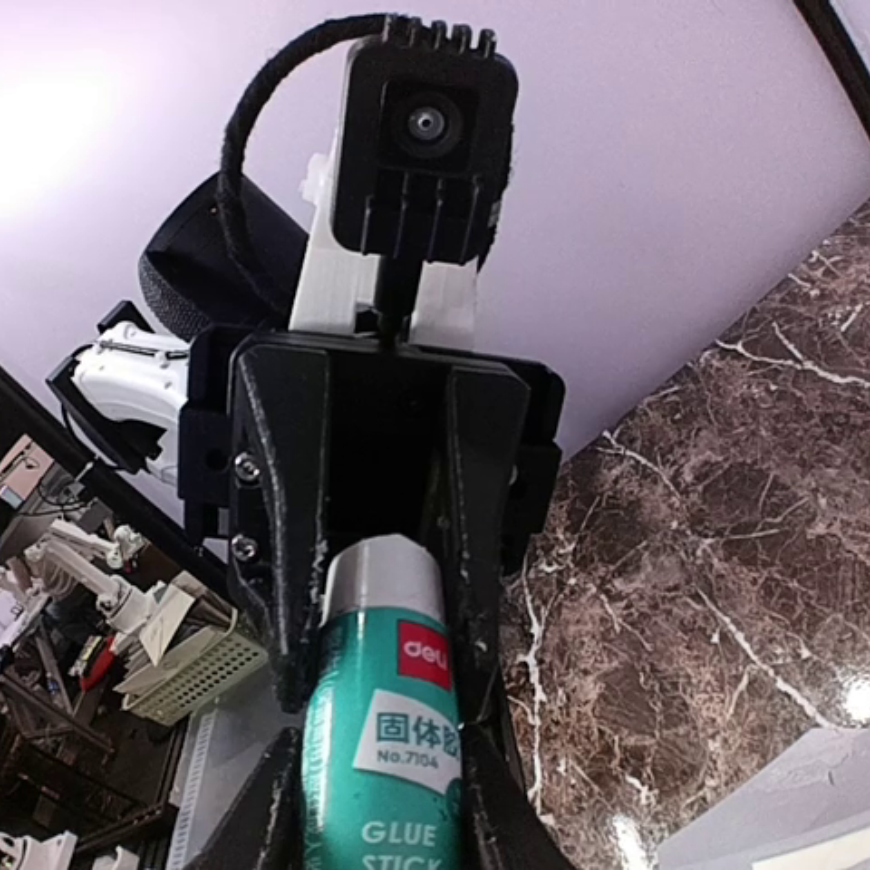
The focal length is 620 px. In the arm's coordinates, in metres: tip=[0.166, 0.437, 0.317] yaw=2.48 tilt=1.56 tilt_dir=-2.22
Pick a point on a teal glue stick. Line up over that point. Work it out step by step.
Teal glue stick: pixel (383, 747)
Going straight down, the gripper lands at: (378, 751)
Gap right in the picture ≈ 0.013 m
Gap up in the picture ≈ -0.012 m
Picture right, in the arm's axes = (cos(yaw), sin(yaw)) = (cos(2.48), sin(2.48)) = (-0.789, 0.614)
Picture up, in the arm's axes = (-sin(yaw), cos(yaw)) = (-0.614, -0.789)
Move = gap right · picture right + gap up · picture up = 0.013 · (-0.789, 0.614) + (-0.012) · (-0.614, -0.789) = (-0.003, 0.017) m
Target = tip + move = (0.166, 0.437) + (-0.003, 0.017) = (0.163, 0.454) m
Length of the move = √((-0.003)² + 0.017²) = 0.017 m
Lined up before moving (within 0.02 m)? 0.017 < 0.02, so yes
